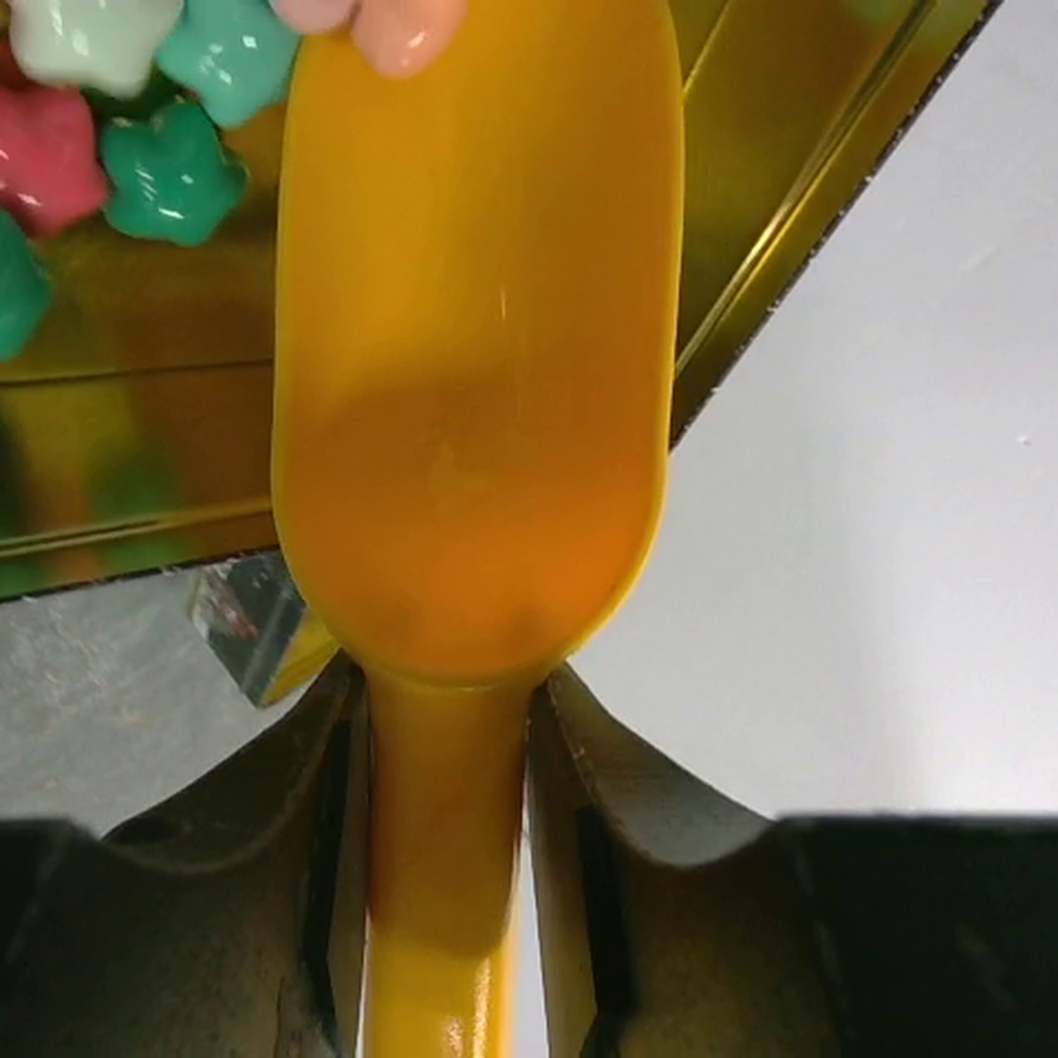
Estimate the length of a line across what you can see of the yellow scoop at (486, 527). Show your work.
Real size ≈ 5.1 cm
Edge pixels: (278, 523), (653, 531)
Size in the image = √((653 − 278)² + (531 − 523)²) = 375 px
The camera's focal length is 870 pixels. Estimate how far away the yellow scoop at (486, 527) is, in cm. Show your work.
Distance = focal length × real size ÷ size in the image = 870 × 5.1 ÷ 375 = 11.8 cm
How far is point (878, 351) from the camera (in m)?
0.486
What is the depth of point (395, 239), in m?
0.115
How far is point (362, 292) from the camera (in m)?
0.116
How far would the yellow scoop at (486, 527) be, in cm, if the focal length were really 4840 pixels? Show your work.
Distance = focal length × real size ÷ size in the image = 4840 × 5.1 ÷ 375 = 65.8 cm
